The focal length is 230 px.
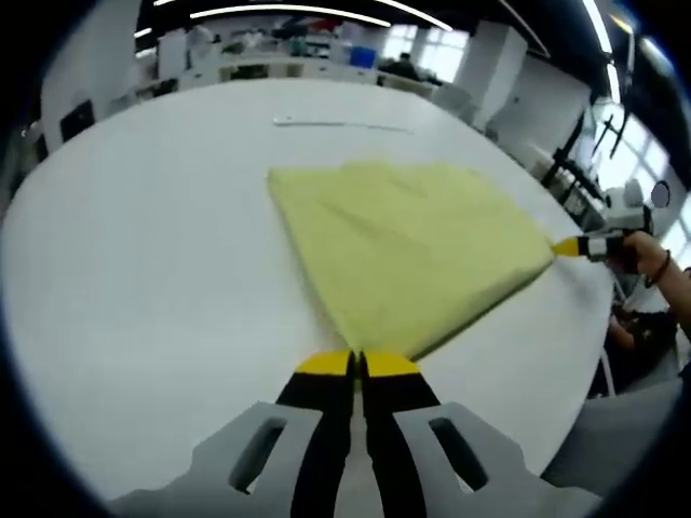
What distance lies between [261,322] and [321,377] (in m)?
0.07

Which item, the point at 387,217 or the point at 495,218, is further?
the point at 495,218

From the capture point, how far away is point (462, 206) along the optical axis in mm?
263

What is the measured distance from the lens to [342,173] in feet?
0.82

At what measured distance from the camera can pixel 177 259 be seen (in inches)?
5.58

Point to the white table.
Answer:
(140, 248)

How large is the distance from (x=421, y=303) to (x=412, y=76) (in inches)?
115.15

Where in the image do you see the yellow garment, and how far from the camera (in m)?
(410, 243), 0.191 m

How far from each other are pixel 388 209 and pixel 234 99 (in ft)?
1.72

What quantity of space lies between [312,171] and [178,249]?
6.40 inches

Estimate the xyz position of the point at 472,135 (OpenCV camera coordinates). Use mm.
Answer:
(396, -396, 622)

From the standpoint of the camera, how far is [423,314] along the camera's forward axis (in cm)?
14.8

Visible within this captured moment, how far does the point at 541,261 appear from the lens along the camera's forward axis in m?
0.23

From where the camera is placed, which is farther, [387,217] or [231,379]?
[387,217]

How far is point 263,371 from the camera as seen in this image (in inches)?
4.43

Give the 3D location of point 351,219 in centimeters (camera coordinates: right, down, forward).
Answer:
(-0.2, -2.9, 19.6)

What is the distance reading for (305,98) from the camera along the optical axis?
47.7cm

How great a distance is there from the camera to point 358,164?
0.895 ft

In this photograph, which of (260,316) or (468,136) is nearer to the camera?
(260,316)
